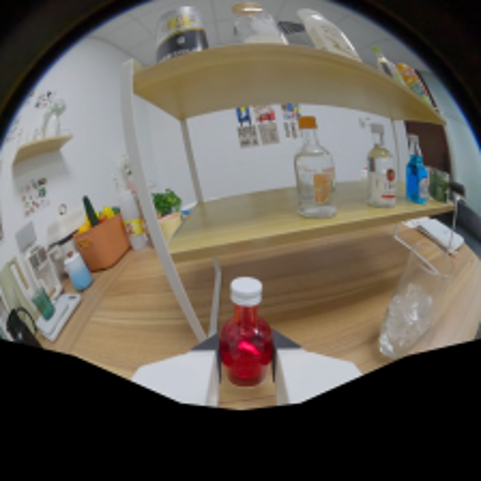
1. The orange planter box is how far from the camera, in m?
0.489
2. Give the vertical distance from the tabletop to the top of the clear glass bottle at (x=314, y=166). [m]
0.248
